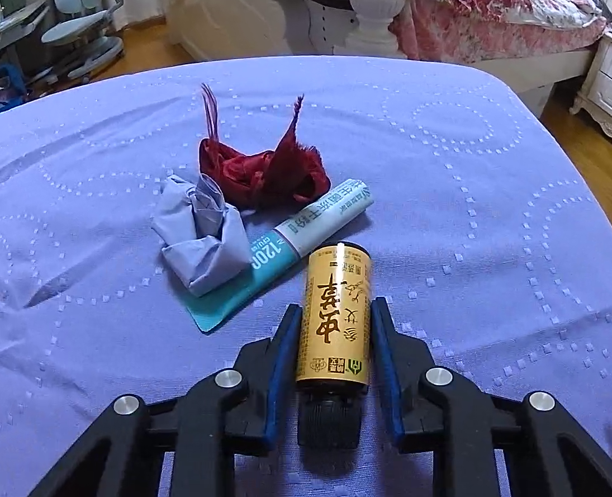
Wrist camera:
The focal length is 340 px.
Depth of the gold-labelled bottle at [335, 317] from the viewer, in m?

Roughly 0.107 m from the viewpoint.

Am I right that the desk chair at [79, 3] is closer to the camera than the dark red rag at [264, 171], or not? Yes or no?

no

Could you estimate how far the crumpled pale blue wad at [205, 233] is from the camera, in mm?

The depth is 138 mm.

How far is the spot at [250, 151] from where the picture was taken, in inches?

7.5 in or so.

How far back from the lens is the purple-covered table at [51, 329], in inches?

Roughly 4.9 in from the viewpoint.

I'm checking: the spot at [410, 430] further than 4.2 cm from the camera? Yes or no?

yes

